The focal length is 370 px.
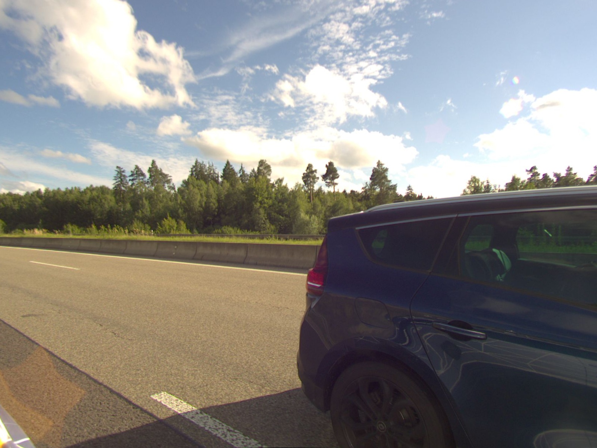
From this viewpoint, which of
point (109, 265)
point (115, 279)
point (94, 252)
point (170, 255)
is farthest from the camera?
point (94, 252)

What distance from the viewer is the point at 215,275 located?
11.6m

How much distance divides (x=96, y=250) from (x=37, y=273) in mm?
11951

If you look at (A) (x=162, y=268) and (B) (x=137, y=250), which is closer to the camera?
(A) (x=162, y=268)

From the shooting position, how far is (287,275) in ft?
36.6

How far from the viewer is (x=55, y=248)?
2877 cm

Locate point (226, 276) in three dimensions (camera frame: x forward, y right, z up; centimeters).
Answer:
(1116, -218, -154)

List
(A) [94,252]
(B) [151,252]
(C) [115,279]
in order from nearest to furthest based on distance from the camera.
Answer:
(C) [115,279], (B) [151,252], (A) [94,252]

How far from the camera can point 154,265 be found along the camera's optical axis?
49.0ft

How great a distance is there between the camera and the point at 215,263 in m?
15.6

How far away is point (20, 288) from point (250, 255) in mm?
7567

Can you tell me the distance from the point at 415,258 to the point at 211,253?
594 inches

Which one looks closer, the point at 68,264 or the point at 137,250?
the point at 68,264

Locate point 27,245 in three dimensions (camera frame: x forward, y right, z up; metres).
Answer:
(33.63, -25.14, -1.87)

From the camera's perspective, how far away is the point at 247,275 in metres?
11.4

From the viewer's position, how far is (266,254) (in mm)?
14235

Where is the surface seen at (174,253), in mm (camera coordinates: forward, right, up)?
(18177, -6137, -1423)

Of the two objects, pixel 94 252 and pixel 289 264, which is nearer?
pixel 289 264

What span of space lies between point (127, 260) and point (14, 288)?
333 inches

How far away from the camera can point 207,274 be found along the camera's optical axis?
11.5 metres

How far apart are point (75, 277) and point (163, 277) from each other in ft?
9.80

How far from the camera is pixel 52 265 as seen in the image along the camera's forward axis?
1573 cm

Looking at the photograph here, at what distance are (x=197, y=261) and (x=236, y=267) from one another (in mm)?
3439
